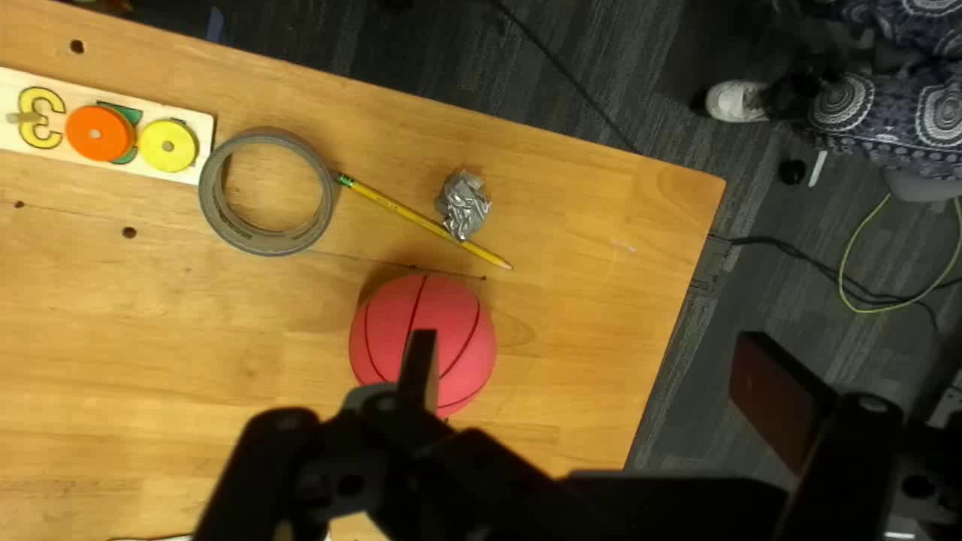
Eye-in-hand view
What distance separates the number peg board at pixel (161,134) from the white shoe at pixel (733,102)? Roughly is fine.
It comes to 130 cm.
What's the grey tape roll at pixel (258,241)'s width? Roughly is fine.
That'd be about 9 cm.
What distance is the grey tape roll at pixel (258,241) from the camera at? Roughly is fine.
Somewhere near 42 cm.
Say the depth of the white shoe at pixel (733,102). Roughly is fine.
Maybe 134 cm.
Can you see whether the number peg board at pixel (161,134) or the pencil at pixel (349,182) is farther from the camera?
The pencil is the more distant one.
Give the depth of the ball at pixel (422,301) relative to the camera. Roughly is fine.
Depth: 41 cm.
